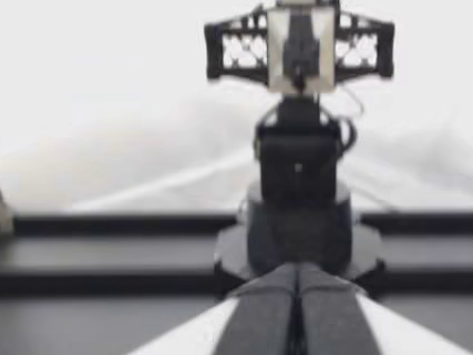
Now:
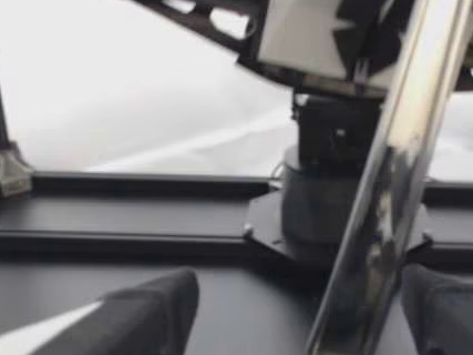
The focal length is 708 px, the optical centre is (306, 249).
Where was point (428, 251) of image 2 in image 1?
[381, 275]
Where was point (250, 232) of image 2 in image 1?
[220, 262]
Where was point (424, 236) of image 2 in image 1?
[378, 261]
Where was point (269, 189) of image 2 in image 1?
[236, 222]
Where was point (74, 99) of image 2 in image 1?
[52, 144]
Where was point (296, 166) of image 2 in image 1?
[259, 200]
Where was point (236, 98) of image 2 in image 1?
[204, 139]
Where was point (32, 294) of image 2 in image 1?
[20, 327]
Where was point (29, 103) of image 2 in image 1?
[9, 150]
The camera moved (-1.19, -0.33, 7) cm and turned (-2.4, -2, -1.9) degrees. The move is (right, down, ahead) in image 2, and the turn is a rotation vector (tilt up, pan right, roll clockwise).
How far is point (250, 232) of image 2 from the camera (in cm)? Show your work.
Same point in image 1: (220, 262)
Lens distortion: small
Corrected for the turn = (220, 262) rotated by (2.4, 2, 1.9) degrees = (245, 230)
Parallax in x = 245 − 250 = -5 px, too small to triangulate
Depth by eye ≈ 74.1 cm
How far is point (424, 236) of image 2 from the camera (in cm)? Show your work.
Same point in image 1: (378, 261)
Lens distortion: small
Corrected for the turn = (378, 261) rotated by (2.4, 2, 1.9) degrees = (403, 234)
Parallax in x = 403 − 424 = -21 px
Pixels from centre = 403 − 306 = 97 px
Depth = (focal length × move right − pixels from centre × move ahead) ÷ parallax = (708 × (-1.19) − 97 × 7) ÷ (-21) = (-842.52 − 679) ÷ (-21) = -1521.52 ÷ (-21) = 72.5 cm
